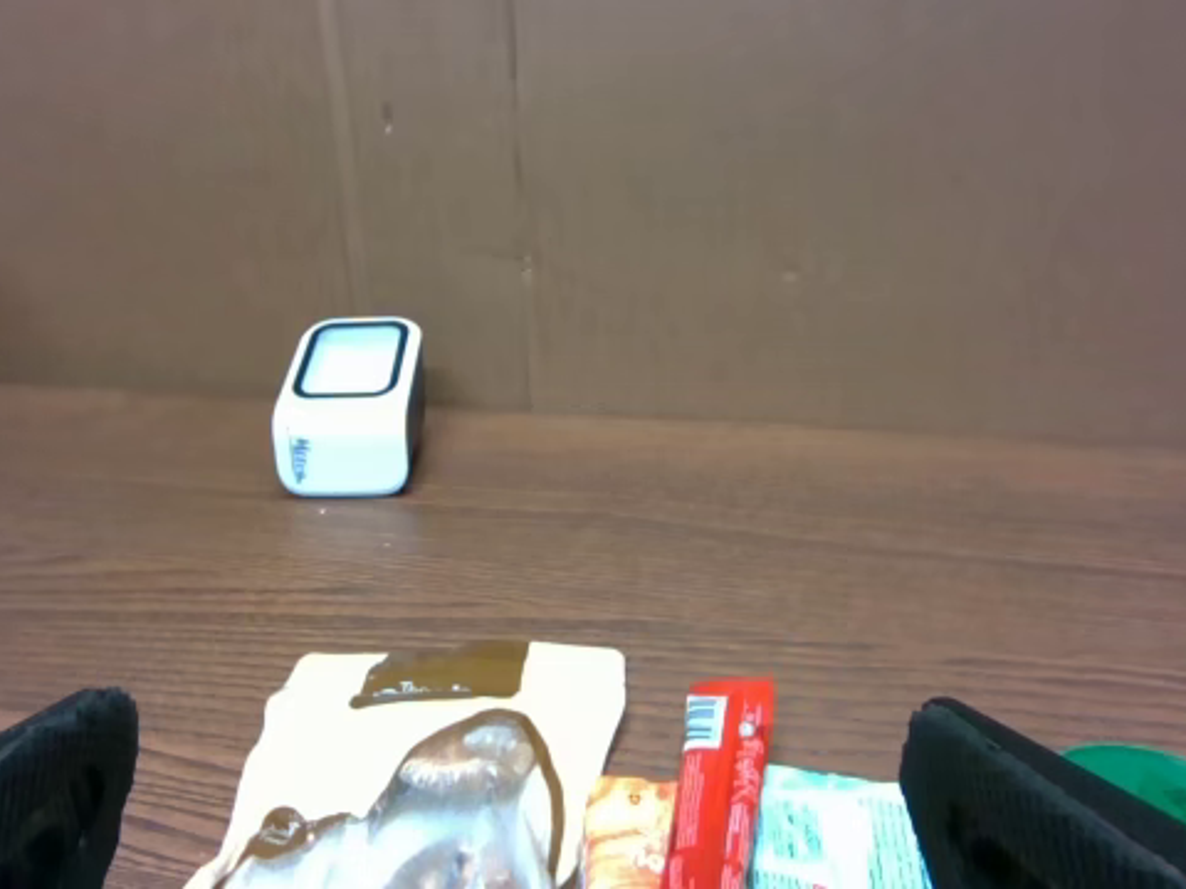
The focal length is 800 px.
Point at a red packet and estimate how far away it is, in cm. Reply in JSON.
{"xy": [732, 702], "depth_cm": 29.7}
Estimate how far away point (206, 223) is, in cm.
66.9
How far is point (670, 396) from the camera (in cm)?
62.1
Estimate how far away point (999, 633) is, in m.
0.380
